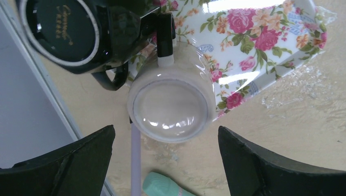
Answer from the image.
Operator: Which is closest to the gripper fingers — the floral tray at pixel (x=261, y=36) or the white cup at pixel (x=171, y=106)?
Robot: white cup
